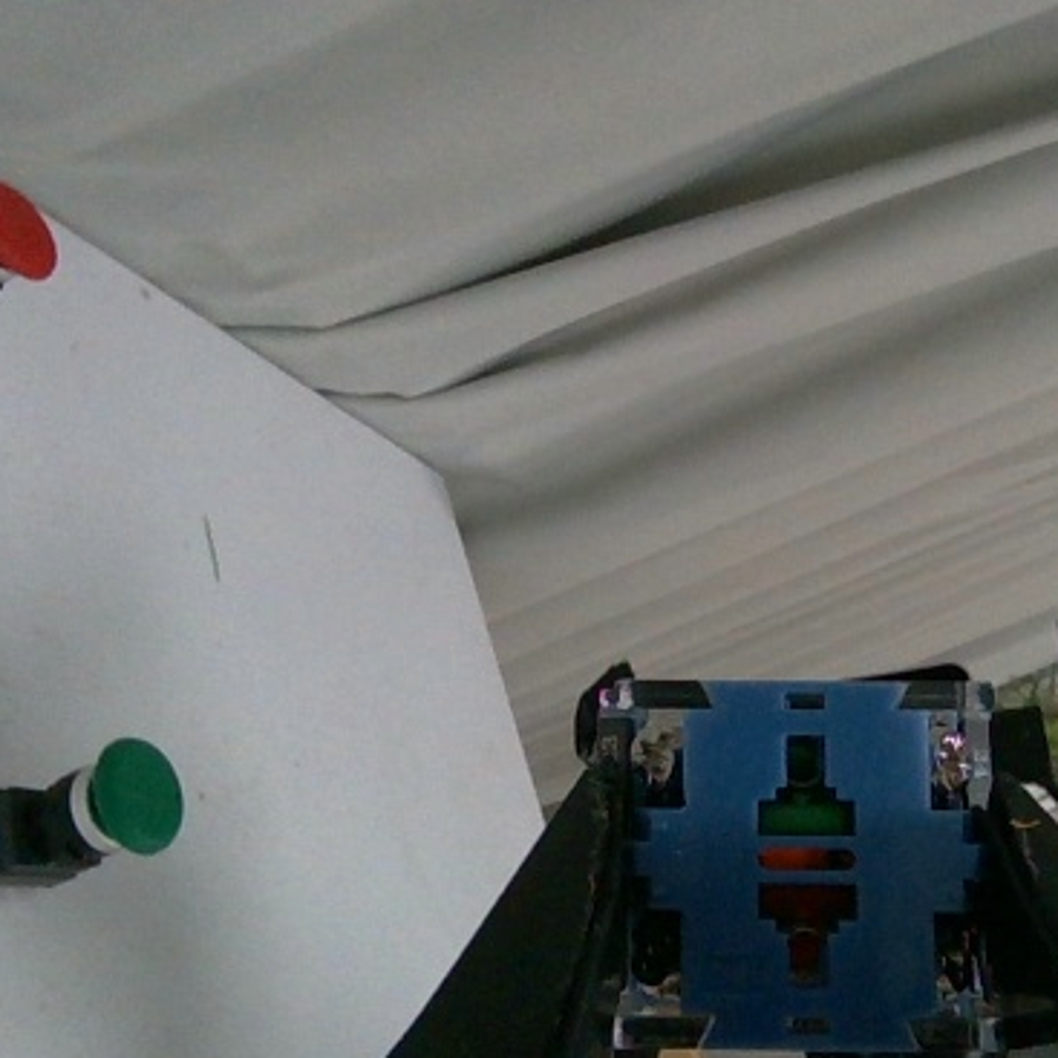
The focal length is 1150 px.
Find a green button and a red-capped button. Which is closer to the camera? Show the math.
Green button: pixel (139, 802), depth ≈ 35.9 cm
Red-capped button: pixel (10, 226), depth ≈ 41.2 cm
Depths: 35.9 < 41.2
Closer to the camera: green button
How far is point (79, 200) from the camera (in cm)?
55.1
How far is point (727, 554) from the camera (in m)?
1.09
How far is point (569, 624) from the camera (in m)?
1.13
